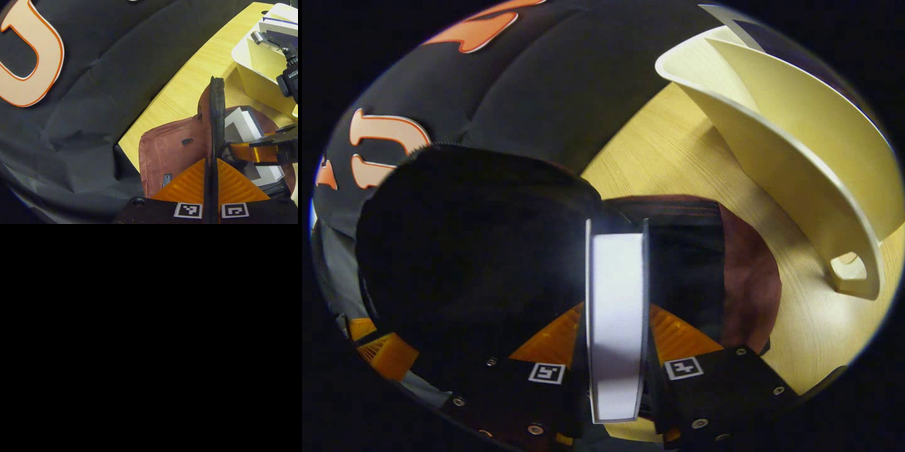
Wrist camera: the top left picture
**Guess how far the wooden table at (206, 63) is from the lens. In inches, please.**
22.1 inches

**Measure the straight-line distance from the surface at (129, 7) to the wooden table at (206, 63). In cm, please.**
40.6 centimeters

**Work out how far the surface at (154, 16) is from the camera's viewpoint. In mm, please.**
351 millimeters

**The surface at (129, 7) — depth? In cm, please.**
29.6 centimeters

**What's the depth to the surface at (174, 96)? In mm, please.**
586 millimeters

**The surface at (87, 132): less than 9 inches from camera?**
no

